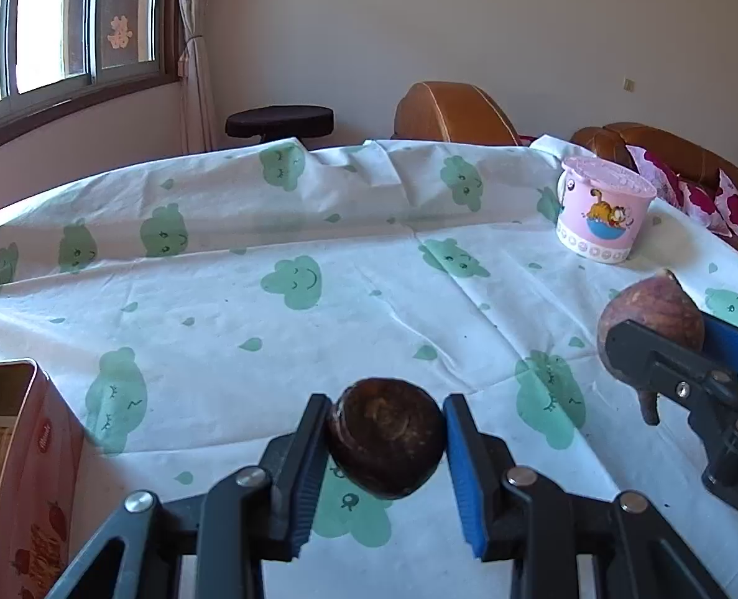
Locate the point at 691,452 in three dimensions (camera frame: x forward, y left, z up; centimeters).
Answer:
(14.8, -18.7, -8.8)

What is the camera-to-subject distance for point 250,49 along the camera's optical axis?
1.910m

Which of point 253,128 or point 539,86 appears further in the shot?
point 539,86

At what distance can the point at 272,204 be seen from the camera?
314 mm

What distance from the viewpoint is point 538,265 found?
30.4cm

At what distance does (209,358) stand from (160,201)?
0.582ft

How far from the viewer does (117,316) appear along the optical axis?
0.222 meters

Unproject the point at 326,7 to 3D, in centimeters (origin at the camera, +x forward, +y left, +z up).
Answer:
(177.9, 27.6, 175.7)

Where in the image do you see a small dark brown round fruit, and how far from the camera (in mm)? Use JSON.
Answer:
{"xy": [385, 437], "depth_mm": 100}

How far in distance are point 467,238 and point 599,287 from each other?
0.420 ft

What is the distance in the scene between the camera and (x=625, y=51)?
5.728 ft

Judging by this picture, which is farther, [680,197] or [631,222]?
[680,197]

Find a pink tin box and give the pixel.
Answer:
[43, 468]

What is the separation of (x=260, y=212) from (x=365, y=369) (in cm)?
17.9

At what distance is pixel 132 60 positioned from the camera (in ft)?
4.688

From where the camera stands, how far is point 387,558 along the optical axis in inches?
4.75

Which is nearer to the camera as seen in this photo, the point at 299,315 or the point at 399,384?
the point at 399,384

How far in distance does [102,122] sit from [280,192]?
1557mm

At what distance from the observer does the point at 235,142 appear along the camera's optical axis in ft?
6.819
